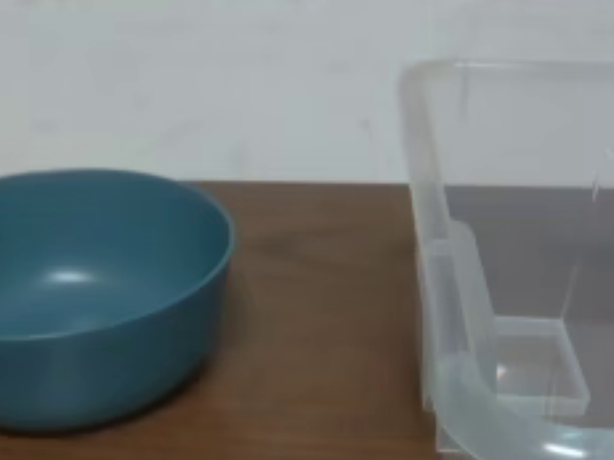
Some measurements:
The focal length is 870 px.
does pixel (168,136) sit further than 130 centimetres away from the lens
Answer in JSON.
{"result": false}
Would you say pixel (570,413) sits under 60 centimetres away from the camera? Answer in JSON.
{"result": true}
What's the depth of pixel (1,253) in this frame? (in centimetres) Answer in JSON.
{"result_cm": 45.7}
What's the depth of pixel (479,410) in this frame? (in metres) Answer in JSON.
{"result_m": 0.176}
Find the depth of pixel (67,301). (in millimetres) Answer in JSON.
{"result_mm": 460}
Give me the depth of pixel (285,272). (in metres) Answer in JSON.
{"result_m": 0.499}
